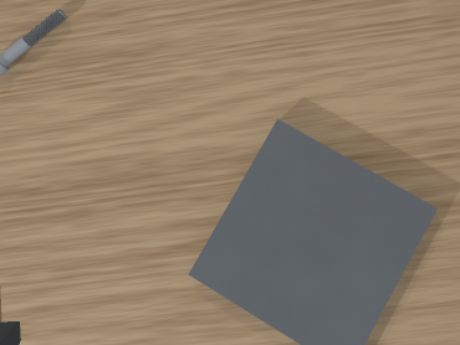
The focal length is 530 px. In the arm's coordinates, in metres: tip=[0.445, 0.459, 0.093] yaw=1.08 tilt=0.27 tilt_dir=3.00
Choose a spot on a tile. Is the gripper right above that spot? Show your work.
Tile: at (313, 245)
Going straight down, the gripper lands at: (277, 249)
Gap right in the picture ≈ 0.016 m
Gap up in the picture ≈ 0.002 m
Picture right, in the arm's axes = (cos(yaw), sin(yaw)) = (cos(1.08), sin(1.08)) = (0.471, 0.882)
Picture up, in the arm's axes = (-sin(yaw), cos(yaw)) = (-0.882, 0.471)
Move = gap right · picture right + gap up · picture up = 0.016 · (0.471, 0.882) + 0.002 · (-0.882, 0.471) = (0.006, 0.015) m
Goal = tip + move = (0.445, 0.459) + (0.006, 0.015) = (0.451, 0.474) m
Distance to move = √(0.006² + 0.015²) = 0.016 m
Lined up (within 0.02 m)? 0.016 < 0.02, so yes
